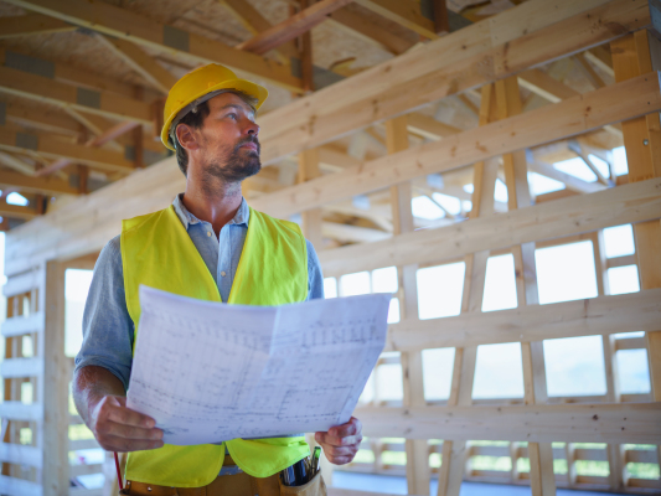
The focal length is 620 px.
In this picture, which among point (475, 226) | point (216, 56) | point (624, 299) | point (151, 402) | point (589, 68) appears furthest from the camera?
point (589, 68)

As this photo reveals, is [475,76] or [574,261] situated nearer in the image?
[475,76]

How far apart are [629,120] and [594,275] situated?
13.7 feet

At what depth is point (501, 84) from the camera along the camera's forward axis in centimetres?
312

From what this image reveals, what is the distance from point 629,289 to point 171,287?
6131 mm

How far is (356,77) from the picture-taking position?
380 cm

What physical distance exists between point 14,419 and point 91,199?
2629 millimetres

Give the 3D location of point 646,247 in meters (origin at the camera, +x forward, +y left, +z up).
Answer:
(2.56, -1.29, 0.00)

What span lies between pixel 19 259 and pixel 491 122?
5.85 meters

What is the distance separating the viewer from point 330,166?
6.17 meters

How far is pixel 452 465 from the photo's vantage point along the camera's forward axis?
10.4ft

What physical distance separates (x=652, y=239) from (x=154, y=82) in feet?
10.8

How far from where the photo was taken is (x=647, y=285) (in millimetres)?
2541

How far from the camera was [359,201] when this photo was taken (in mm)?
6954

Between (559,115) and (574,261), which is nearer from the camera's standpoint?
(559,115)

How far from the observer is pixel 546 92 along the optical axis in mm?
4310

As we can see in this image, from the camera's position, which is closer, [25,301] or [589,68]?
[589,68]

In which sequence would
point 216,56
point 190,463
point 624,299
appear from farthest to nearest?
point 216,56, point 624,299, point 190,463

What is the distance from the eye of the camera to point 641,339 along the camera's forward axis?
5926 mm

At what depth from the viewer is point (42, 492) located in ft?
19.5

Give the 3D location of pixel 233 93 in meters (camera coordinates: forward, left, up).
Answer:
(1.82, 0.28, 0.45)

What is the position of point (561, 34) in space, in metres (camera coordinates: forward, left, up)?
(2.86, -1.05, 0.98)

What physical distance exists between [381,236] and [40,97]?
518 centimetres
